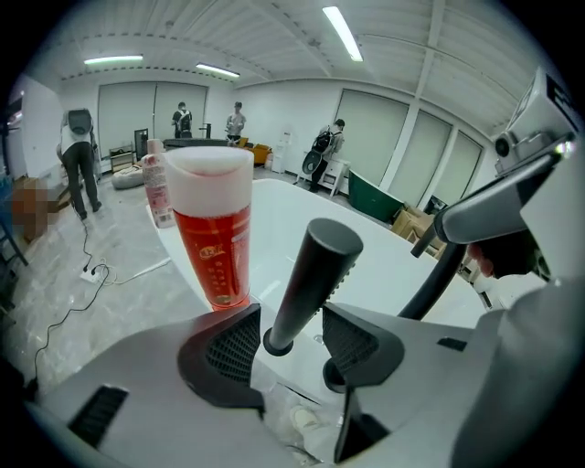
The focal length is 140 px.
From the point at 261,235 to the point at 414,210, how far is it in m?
2.666

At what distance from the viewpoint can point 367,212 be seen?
2.631 m

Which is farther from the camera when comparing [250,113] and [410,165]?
[250,113]

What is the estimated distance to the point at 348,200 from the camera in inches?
124.17

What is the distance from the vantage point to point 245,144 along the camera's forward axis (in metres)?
4.281

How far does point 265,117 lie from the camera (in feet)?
11.506

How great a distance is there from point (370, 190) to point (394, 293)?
225.2 centimetres

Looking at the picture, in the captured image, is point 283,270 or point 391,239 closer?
point 391,239

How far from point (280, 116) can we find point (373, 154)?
2813 mm

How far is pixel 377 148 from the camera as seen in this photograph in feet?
8.334

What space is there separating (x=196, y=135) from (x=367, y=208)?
5950 mm

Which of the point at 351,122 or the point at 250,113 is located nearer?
the point at 351,122

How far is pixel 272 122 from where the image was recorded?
3.488 metres

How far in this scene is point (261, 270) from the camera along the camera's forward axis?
33.89 inches

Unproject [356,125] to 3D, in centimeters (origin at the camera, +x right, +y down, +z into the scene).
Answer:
(146.5, -253.7, 252.8)

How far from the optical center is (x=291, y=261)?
0.937 m

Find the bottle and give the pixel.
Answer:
(213, 247)

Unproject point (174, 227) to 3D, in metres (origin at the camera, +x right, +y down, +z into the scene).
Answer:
(-0.307, -0.022, 0.293)
